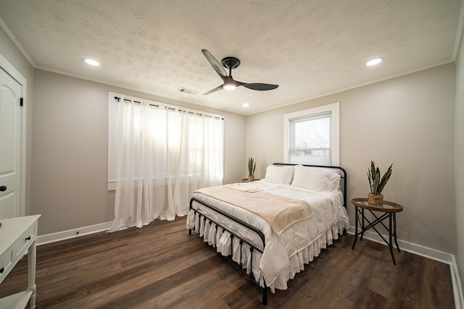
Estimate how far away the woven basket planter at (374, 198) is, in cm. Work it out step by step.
Edge pixels: (367, 199), (383, 199)
True size: about 22.3 cm
Apparent size = 383 - 367 = 16 px
Focal length: about 170 px
Distance from the camera = focal length * true size / apparent size = 170 * 22.3 / 16 = 236.9 cm
